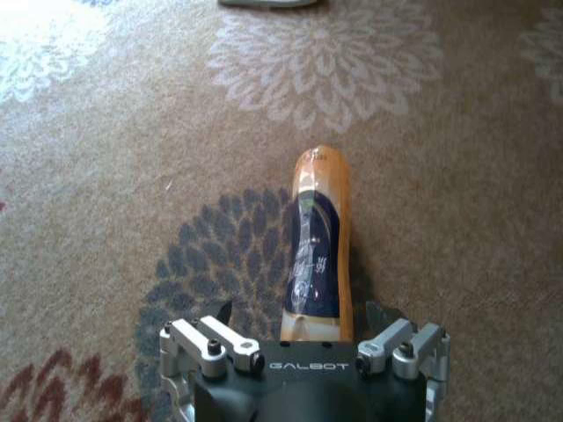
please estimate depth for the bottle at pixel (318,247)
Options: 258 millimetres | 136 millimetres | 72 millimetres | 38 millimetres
258 millimetres
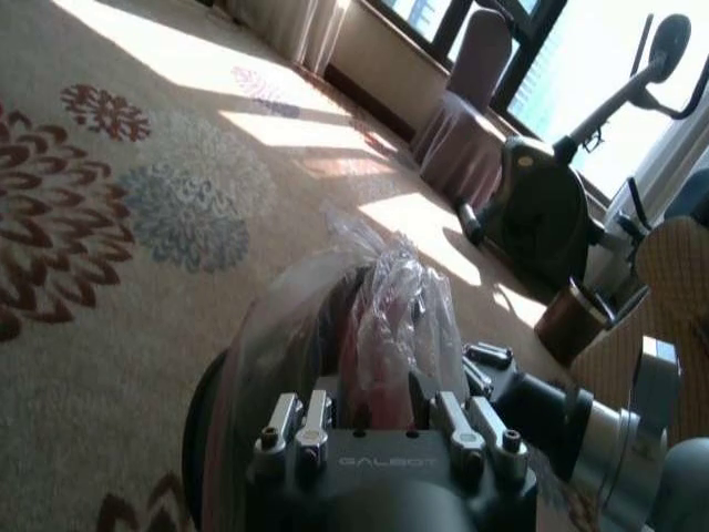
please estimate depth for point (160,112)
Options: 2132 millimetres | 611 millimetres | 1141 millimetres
1141 millimetres
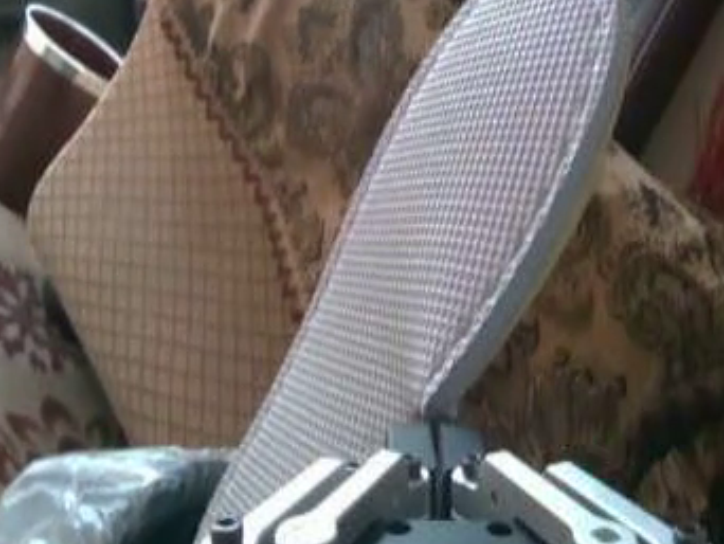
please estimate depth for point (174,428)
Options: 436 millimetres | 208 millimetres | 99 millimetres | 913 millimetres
913 millimetres
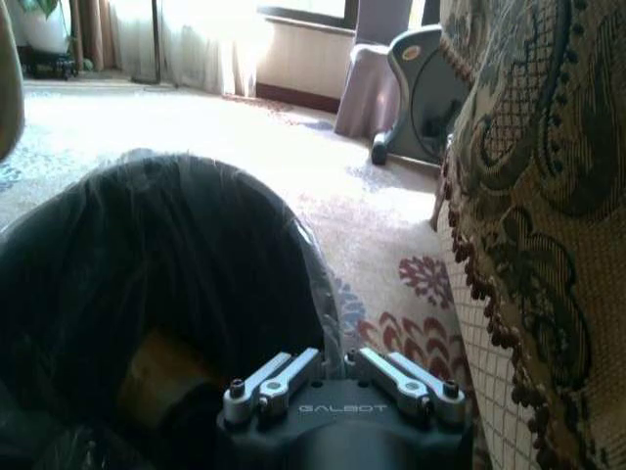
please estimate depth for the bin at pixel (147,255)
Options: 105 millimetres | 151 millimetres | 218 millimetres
218 millimetres
